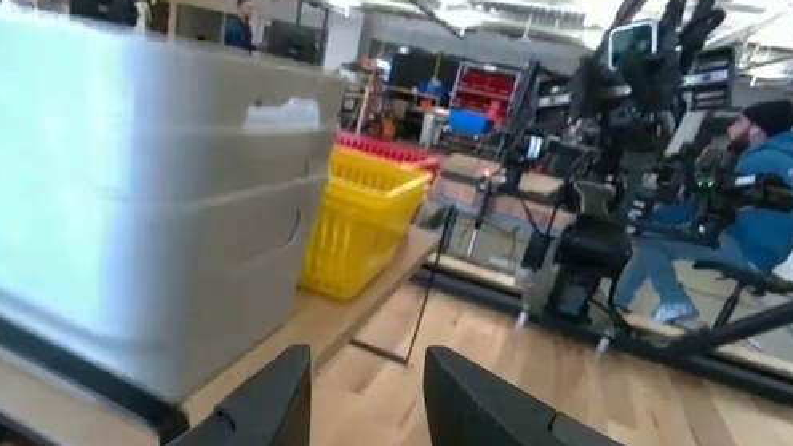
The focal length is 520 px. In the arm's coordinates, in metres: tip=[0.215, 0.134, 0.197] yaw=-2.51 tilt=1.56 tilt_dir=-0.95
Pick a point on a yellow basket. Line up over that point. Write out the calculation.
Yellow basket: at (342, 246)
Spot straight below the gripper: below the image
Offset right in the image ≈ 0.002 m
Offset up in the image ≈ 0.184 m
Image right, in the arm's axes = (cos(yaw), sin(yaw)) = (cos(-2.51), sin(-2.51)) = (-0.807, -0.590)
Image up, in the arm's axes = (-sin(yaw), cos(yaw)) = (0.590, -0.807)
Move = offset right * image right + offset up * image up = 0.002 * (-0.807, -0.590) + 0.184 * (0.590, -0.807) = (0.107, -0.150) m
New position = tip + move = (0.215, 0.134) + (0.107, -0.150) = (0.322, -0.016) m
Length of the move = sqrt(0.107^2 + (-0.150)^2) = 0.184 m
Lined up before moving (within 0.02 m)? 0.184 >= 0.02, so no
